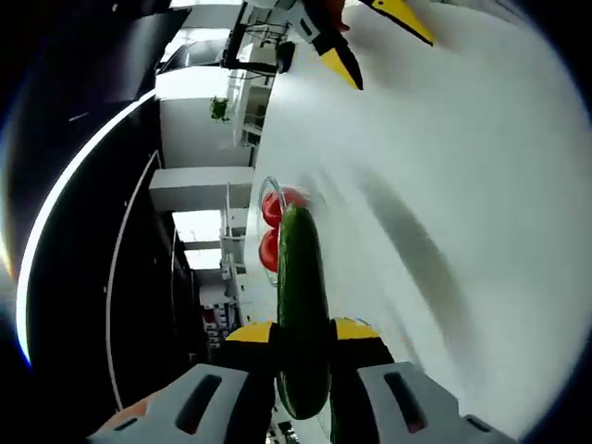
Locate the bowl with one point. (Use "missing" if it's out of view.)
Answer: (270, 231)
